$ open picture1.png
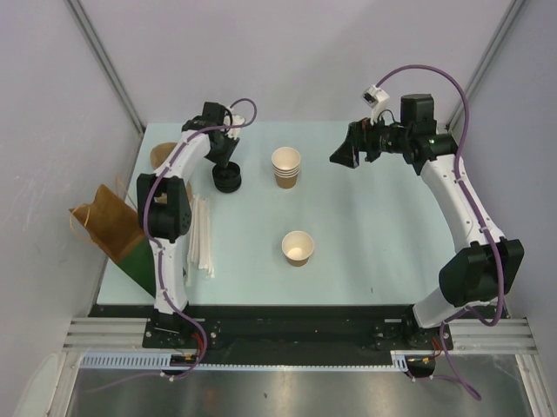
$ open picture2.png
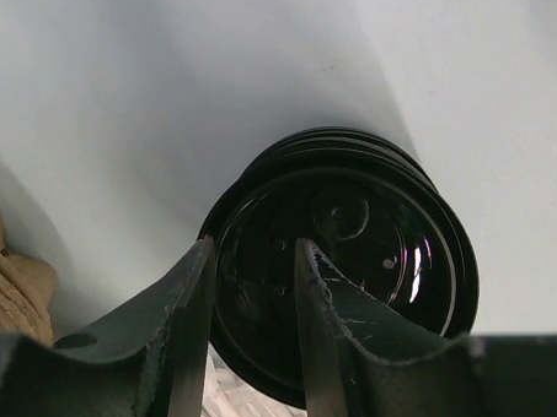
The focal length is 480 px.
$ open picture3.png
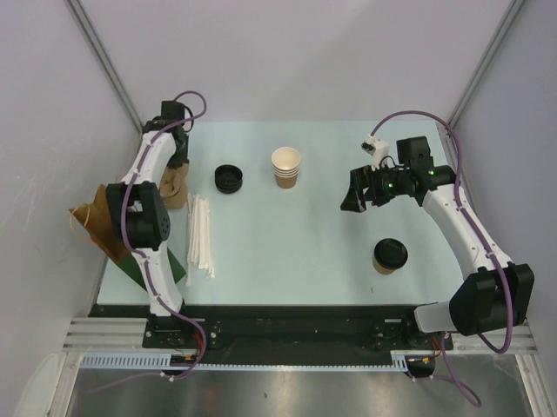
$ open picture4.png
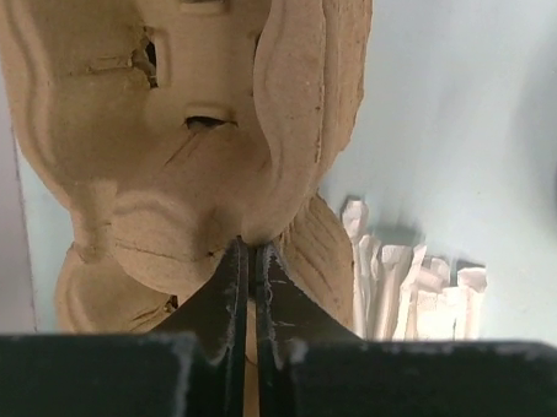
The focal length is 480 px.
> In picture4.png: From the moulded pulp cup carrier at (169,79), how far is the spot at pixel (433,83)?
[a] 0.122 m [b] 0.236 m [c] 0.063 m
a
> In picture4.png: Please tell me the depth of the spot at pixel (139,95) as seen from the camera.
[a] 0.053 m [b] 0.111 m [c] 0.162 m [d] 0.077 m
c
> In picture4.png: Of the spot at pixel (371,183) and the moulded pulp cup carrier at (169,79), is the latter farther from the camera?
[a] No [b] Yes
a
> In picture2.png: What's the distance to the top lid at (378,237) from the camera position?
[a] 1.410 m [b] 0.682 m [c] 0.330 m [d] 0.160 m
d
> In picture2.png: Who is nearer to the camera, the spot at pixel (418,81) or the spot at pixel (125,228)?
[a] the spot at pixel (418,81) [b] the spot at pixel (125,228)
a
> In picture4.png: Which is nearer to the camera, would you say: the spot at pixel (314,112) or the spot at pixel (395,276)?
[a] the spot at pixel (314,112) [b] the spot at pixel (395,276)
a
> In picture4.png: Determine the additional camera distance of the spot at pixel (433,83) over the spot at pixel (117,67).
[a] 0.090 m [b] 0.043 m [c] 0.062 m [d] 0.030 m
c
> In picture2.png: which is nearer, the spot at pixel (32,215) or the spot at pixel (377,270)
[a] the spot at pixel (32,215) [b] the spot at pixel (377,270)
b
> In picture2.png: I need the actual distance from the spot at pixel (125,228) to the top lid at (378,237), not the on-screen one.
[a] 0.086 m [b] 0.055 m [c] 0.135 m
c
